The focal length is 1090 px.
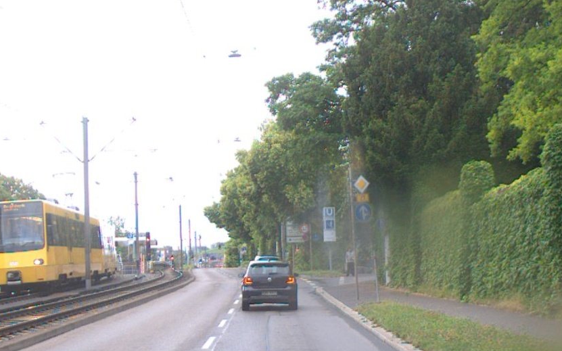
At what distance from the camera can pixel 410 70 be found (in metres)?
40.8

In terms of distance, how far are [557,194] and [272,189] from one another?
58.0 m

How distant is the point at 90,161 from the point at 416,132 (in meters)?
16.6

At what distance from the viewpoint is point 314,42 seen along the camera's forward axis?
2187 inches

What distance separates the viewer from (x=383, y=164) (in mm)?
38151

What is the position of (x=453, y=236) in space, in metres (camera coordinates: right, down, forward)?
(5.10, 1.72, 32.16)

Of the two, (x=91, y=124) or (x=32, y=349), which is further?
(x=91, y=124)

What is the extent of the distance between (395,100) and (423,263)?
6222mm

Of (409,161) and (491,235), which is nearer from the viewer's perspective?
(491,235)

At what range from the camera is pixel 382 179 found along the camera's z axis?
1503 inches

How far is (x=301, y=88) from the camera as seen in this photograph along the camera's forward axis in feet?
175

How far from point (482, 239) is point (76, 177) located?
1314 inches

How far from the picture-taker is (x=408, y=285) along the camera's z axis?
130 feet

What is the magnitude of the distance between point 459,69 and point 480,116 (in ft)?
5.77

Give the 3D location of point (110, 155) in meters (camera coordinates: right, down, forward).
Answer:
(-7.59, -0.85, 48.99)

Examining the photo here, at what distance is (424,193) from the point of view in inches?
1494

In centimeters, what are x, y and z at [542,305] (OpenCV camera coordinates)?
(533, 251, 2202)

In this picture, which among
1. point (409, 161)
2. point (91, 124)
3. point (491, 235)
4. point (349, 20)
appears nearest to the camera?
point (491, 235)

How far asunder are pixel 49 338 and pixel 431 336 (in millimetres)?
7725

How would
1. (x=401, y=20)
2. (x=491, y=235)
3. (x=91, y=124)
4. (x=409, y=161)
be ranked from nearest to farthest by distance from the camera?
(x=491, y=235), (x=409, y=161), (x=401, y=20), (x=91, y=124)

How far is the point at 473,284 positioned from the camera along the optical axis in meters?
29.3

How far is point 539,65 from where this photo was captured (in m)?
32.3
